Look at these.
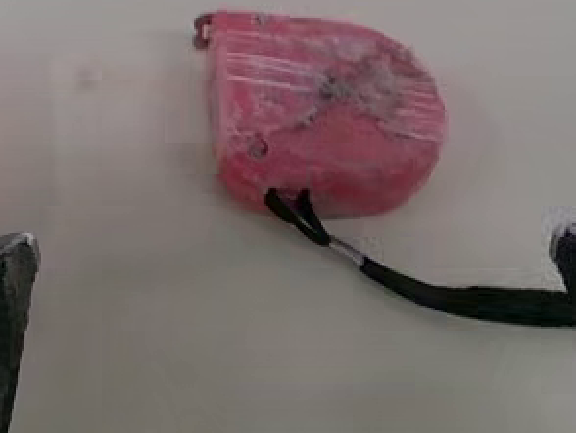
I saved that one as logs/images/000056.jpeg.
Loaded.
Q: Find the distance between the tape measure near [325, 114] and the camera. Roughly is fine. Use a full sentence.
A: In this image, the depth of the tape measure near [325, 114] is roughly 17 centimetres.
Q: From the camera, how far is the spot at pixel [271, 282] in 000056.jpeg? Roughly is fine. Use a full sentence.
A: The spot at pixel [271, 282] in 000056.jpeg is at a depth of 16 centimetres.
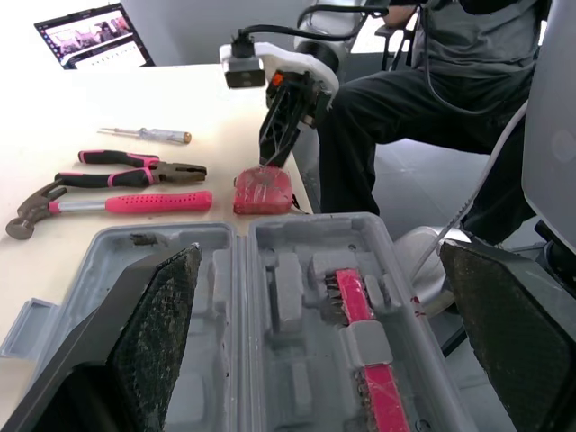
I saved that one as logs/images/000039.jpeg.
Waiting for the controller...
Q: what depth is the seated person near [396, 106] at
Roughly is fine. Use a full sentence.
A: The distance from the camera to the seated person near [396, 106] is 99 centimetres.
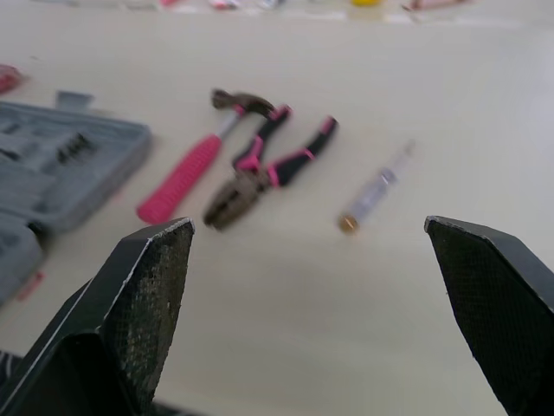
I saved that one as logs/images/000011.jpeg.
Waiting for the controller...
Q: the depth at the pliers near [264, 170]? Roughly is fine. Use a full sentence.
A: The pliers near [264, 170] appear at a camera distance of 26 centimetres.
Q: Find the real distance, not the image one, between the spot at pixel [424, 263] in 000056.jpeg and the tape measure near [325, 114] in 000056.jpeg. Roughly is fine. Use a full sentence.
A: The direct distance between the spot at pixel [424, 263] in 000056.jpeg and the tape measure near [325, 114] in 000056.jpeg works out to 4 centimetres.
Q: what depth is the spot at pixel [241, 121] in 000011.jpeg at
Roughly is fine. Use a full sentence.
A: From where the picture was taken, the spot at pixel [241, 121] in 000011.jpeg is about 33 centimetres away.
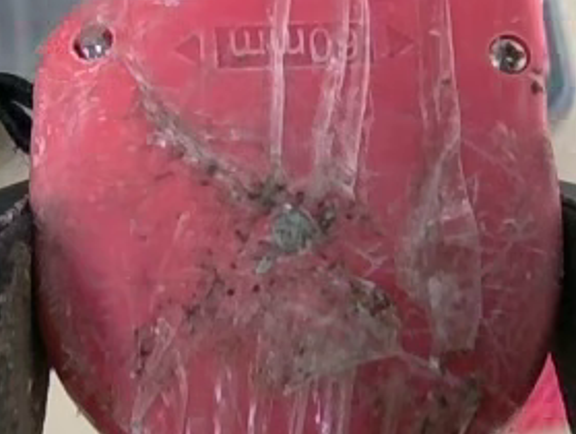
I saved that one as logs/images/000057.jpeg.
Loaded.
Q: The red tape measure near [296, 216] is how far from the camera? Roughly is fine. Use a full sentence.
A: The red tape measure near [296, 216] sits 8 centimetres from the camera.
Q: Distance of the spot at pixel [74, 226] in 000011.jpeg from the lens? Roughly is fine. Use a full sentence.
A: From the lens, the spot at pixel [74, 226] in 000011.jpeg is about 24 centimetres away.
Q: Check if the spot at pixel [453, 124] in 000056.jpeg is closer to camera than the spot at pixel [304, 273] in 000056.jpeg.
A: no
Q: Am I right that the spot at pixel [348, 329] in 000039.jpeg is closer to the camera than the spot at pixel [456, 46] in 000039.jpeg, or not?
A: yes
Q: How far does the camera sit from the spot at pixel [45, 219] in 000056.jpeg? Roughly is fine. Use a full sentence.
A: The picture puts the spot at pixel [45, 219] in 000056.jpeg at a depth of 16 centimetres.
